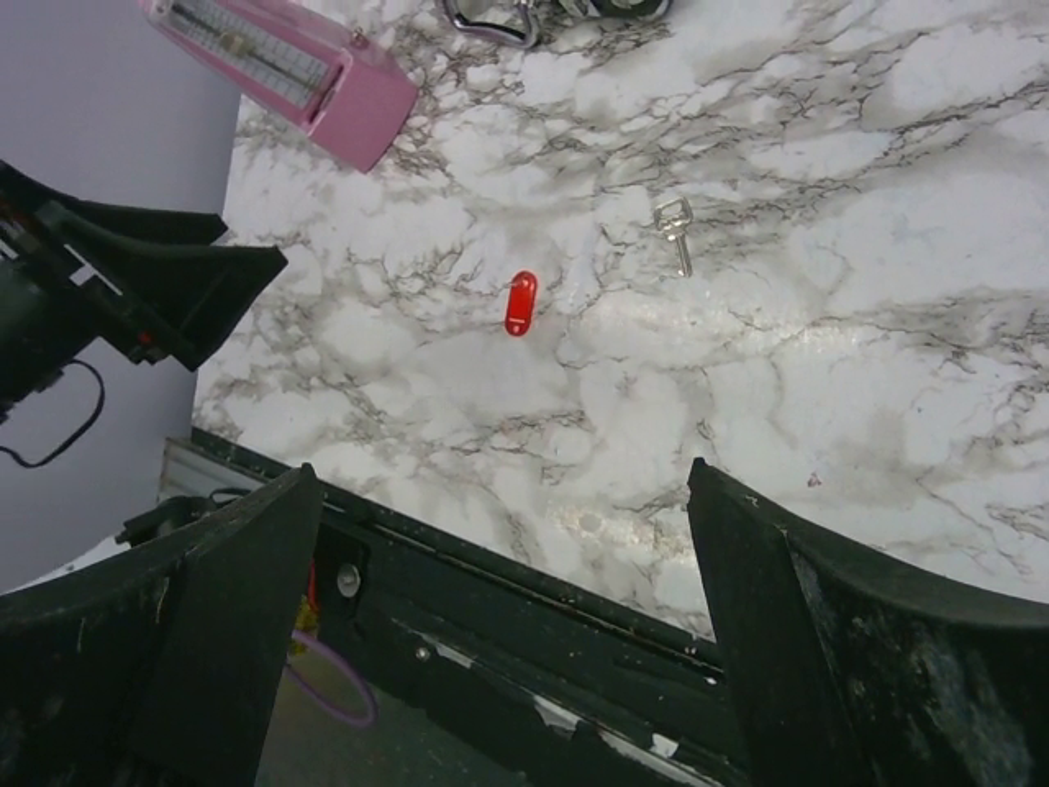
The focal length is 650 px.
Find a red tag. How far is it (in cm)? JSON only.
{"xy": [526, 286], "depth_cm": 47.9}
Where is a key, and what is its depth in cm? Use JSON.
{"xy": [676, 213], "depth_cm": 41.5}
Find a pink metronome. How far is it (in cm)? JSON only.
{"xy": [315, 72], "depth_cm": 52.2}
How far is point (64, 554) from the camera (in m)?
0.726
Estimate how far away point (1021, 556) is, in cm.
30.0
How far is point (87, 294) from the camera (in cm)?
32.2
